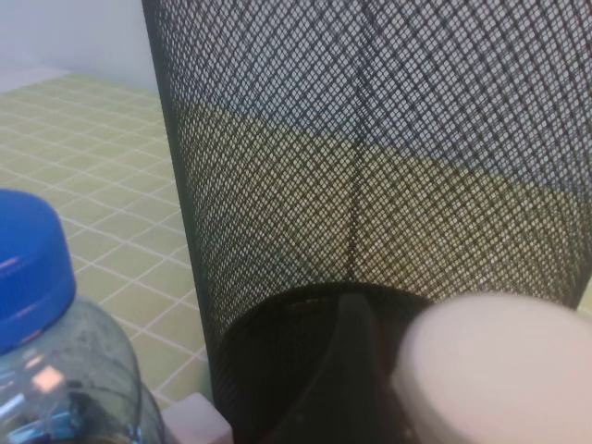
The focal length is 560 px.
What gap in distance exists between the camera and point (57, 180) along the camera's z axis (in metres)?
0.60

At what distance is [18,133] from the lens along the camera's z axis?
701 millimetres

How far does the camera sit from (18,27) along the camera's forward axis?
34.40 inches

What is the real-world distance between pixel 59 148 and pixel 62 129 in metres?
0.06

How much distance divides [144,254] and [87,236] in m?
0.06

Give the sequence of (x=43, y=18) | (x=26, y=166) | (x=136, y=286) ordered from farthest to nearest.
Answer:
(x=43, y=18), (x=26, y=166), (x=136, y=286)

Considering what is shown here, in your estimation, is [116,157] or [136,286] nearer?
[136,286]

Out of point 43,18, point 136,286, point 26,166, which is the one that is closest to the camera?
point 136,286

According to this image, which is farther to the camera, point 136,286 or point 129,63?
point 129,63

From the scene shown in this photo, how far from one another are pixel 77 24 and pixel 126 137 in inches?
10.48

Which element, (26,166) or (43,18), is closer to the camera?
(26,166)

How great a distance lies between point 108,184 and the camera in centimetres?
58.8

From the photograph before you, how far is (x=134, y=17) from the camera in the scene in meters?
0.82

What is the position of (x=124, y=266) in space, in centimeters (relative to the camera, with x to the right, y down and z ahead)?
(-14.1, 2.7, 46.7)

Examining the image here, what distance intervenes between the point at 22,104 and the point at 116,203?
0.34 meters

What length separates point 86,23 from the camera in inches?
32.97

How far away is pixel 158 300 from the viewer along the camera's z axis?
1.416 feet

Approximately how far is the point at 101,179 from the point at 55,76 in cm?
38.4

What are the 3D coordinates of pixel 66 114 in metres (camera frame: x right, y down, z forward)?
(-0.306, -0.161, 0.759)

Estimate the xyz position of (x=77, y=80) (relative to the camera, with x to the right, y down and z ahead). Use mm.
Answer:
(-338, -238, 880)

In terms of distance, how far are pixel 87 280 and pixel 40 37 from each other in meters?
0.59

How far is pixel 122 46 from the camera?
2.776 feet

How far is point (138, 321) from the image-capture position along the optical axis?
0.41m
